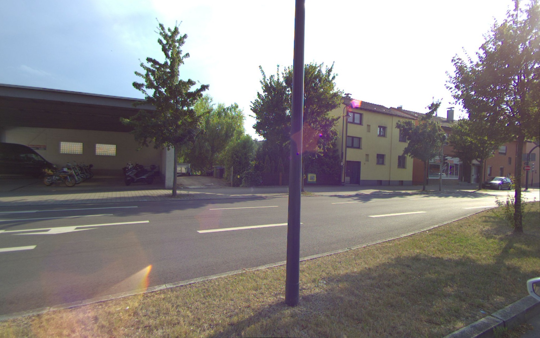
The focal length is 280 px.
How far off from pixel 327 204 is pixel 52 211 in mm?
9913

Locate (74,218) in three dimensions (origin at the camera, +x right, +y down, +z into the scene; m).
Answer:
(-5.35, 1.23, 7.49)

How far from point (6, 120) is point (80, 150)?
6.84m

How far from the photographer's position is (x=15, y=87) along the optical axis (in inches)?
537

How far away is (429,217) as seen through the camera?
903 cm

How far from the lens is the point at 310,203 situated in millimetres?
12137

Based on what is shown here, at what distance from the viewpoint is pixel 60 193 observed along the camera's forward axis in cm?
1281

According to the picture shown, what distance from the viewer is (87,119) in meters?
25.0

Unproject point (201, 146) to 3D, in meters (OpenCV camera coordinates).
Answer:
(-6.78, -2.32, 26.74)

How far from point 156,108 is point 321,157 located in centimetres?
1489

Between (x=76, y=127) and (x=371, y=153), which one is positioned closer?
(x=371, y=153)

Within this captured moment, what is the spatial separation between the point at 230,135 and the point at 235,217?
62.2 ft

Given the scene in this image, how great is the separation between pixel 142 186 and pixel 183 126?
5.73 metres

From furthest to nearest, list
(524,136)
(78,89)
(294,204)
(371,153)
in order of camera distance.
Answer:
(371,153)
(78,89)
(294,204)
(524,136)

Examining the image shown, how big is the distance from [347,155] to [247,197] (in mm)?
14787

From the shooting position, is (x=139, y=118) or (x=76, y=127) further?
(x=76, y=127)

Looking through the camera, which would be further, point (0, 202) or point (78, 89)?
point (78, 89)

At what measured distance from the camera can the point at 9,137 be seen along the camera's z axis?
28.5 metres

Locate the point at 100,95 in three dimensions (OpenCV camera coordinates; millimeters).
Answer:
(-9647, -4065, 15582)

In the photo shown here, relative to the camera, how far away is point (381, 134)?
2859 cm

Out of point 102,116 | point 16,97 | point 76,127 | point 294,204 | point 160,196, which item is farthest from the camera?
point 76,127

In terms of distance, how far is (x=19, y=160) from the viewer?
870 inches

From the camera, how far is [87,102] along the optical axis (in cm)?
1831
